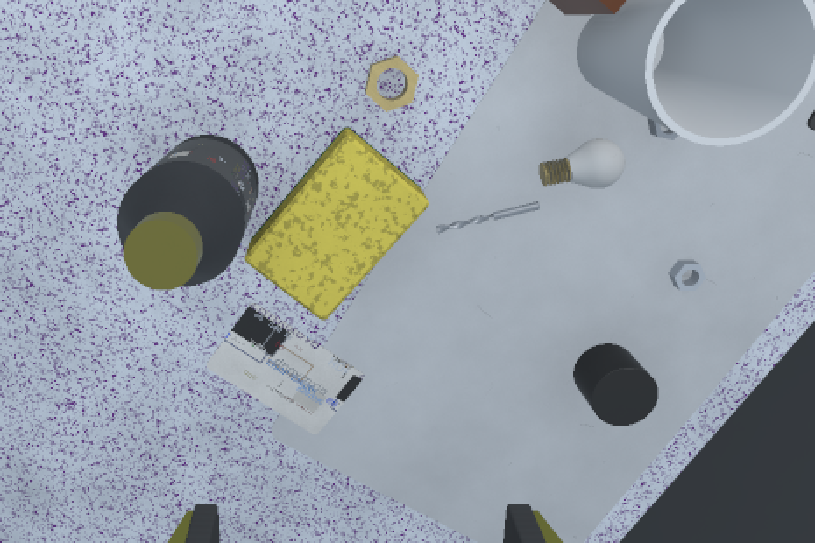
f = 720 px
How big is the gap between the gripper tips and the drill bit at column 493, row 216?
=> 273 millimetres
How big is the gap between the gripper tips and the bulb at column 586, row 165?
=> 276 millimetres
Is the cup at column 708, row 53 rightward of where the gripper currently is? Return a boolean.
=> true
